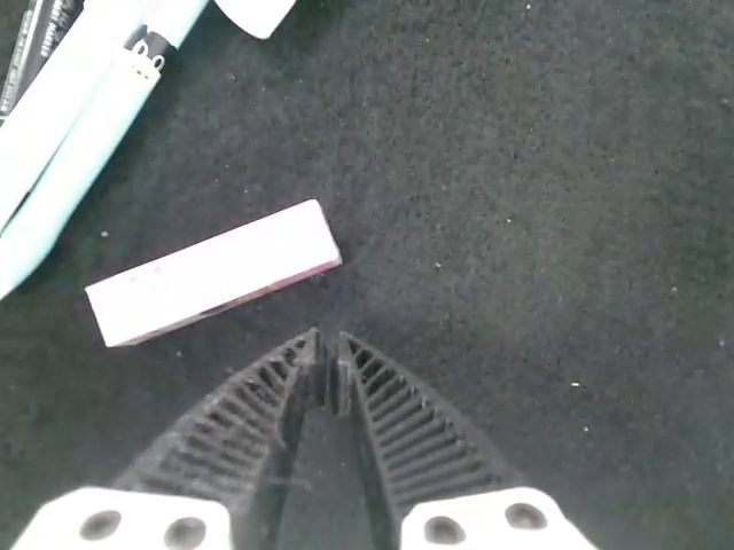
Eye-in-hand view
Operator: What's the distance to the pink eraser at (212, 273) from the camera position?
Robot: Estimated at 156 mm.
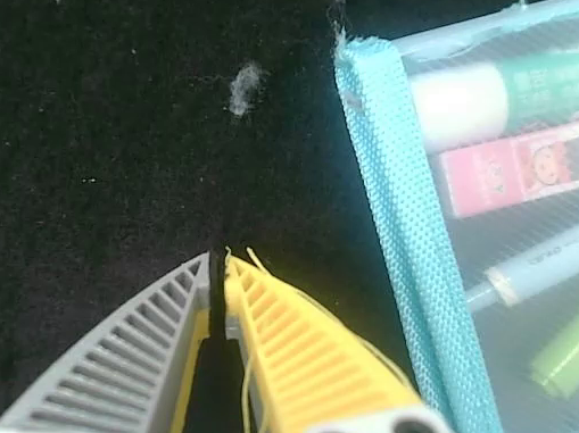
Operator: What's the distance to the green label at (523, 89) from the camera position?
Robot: Estimated at 144 mm.
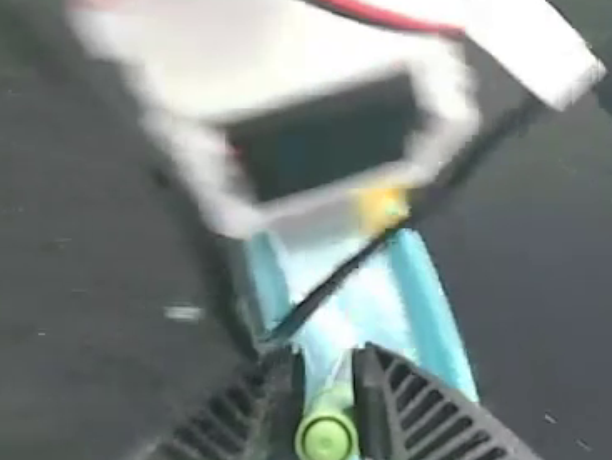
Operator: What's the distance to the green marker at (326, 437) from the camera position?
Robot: Estimated at 125 mm.
